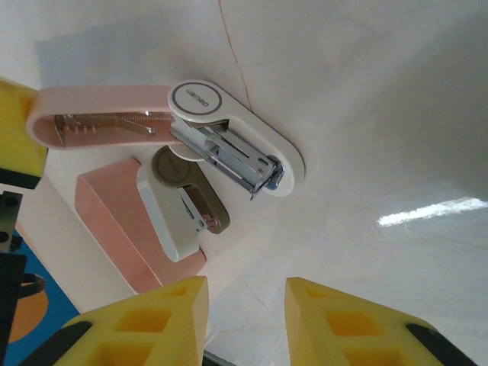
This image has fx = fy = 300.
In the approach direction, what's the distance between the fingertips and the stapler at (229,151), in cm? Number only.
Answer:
5
